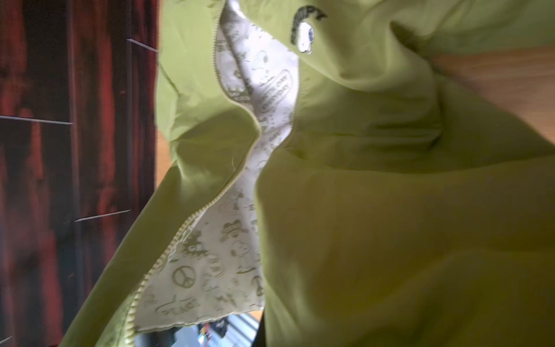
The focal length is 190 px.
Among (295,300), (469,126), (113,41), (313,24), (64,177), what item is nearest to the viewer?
(295,300)

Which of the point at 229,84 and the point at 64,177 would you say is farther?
the point at 64,177

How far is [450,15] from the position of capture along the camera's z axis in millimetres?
150

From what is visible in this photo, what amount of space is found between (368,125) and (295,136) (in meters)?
0.088

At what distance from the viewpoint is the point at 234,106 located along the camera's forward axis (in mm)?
316

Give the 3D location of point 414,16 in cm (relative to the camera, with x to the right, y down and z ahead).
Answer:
(11.0, -12.1, 16.1)

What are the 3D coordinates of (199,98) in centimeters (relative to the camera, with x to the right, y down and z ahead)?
(-15.6, -12.7, 35.9)

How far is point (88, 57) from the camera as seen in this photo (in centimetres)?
47.3

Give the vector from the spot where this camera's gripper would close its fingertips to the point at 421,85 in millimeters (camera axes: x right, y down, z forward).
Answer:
(123, -122, 77)

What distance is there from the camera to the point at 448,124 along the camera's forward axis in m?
0.181

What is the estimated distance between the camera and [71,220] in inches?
19.34

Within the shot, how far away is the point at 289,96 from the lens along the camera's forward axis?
0.292 meters

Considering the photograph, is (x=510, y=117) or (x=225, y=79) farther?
(x=225, y=79)

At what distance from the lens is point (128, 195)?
1.915ft

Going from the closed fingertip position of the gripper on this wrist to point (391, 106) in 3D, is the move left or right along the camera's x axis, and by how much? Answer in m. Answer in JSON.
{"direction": "right", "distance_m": 0.108}

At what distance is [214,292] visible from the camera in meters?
0.219

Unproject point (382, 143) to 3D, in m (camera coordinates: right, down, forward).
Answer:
(0.102, -0.027, 0.200)

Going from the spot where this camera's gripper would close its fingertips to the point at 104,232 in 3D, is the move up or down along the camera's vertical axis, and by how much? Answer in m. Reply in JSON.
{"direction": "down", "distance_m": 0.112}

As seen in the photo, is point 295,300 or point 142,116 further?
point 142,116

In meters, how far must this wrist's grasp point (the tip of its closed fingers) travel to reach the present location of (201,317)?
0.169

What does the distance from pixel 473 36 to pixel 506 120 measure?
0.070 metres

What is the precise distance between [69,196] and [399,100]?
0.719 m

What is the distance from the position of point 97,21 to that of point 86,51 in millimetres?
75

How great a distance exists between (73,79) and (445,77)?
718 mm

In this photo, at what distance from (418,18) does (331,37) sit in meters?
0.073

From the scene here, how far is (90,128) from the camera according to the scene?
49.5 centimetres

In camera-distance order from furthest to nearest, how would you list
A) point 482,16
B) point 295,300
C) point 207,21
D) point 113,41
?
point 113,41 → point 207,21 → point 482,16 → point 295,300
